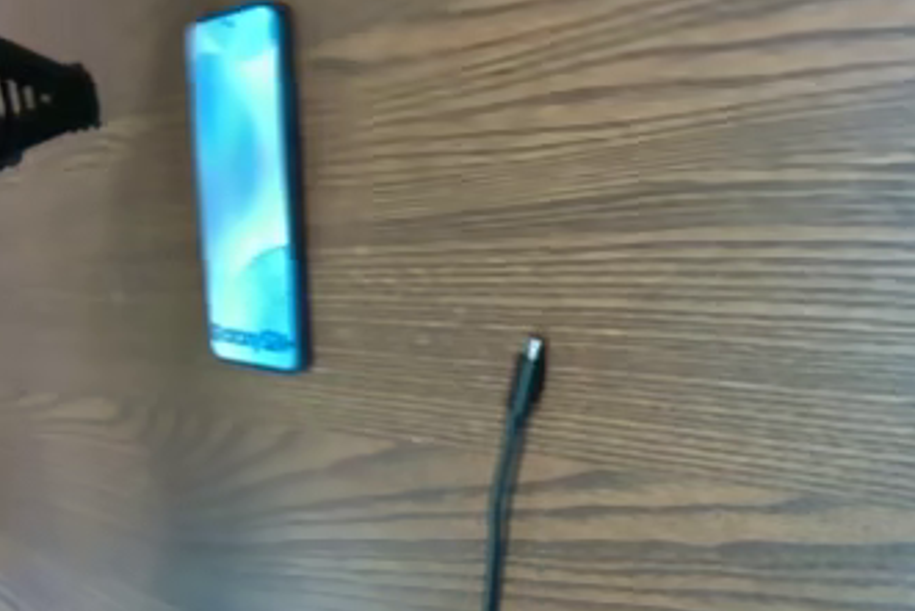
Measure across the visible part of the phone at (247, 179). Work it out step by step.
Actual size ≈ 15.8 cm
Edges: (237, 10), (260, 366)
Size in pixels = √((260 − 237)² + (366 − 10)²) = 357 px
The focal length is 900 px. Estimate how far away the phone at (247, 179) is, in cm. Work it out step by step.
Distance from the camera = focal length × actual size / size in pixels = 900 × 15.8 / 357 = 39.8 cm
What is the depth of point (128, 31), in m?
0.471
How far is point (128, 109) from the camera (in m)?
0.485
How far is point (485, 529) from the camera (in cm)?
35.0
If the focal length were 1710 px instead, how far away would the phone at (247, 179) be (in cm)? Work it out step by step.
Distance from the camera = focal length × actual size / size in pixels = 1710 × 15.8 / 357 = 75.7 cm
